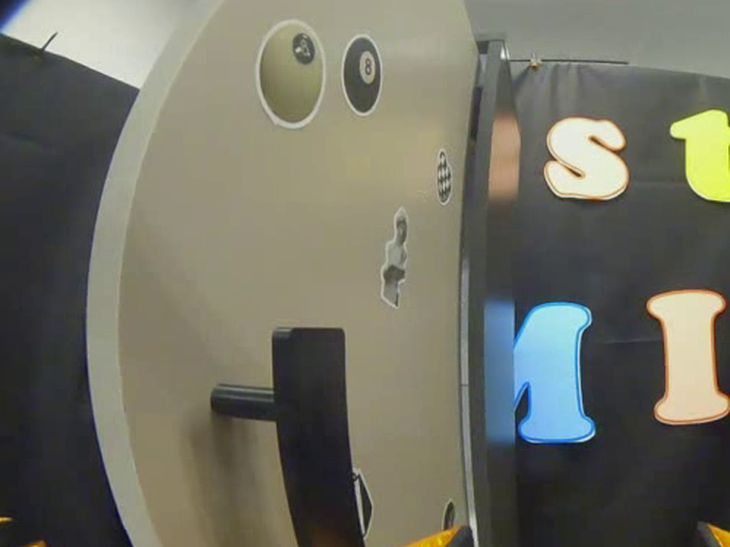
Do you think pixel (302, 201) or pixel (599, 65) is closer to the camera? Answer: pixel (302, 201)
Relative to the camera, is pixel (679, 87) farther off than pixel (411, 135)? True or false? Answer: True
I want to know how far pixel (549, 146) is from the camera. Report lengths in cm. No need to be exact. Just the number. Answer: 93
